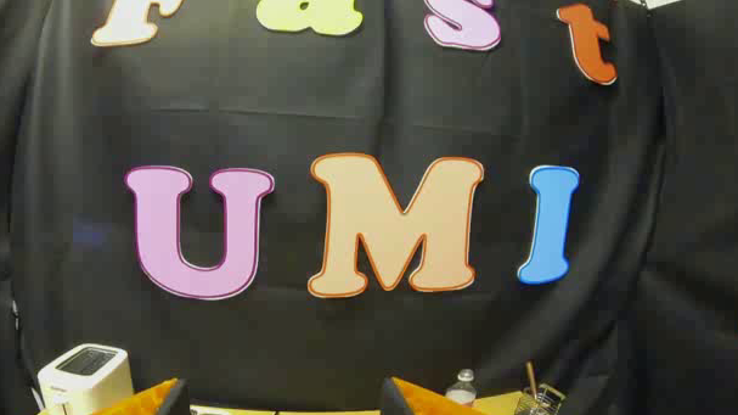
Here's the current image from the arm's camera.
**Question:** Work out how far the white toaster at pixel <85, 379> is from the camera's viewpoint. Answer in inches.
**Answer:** 18.5in

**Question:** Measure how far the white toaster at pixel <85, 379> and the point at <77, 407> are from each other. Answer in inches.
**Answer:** 2.7in

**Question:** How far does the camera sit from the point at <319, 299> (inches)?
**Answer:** 28.0in

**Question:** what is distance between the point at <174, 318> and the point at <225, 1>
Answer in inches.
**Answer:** 30.4in

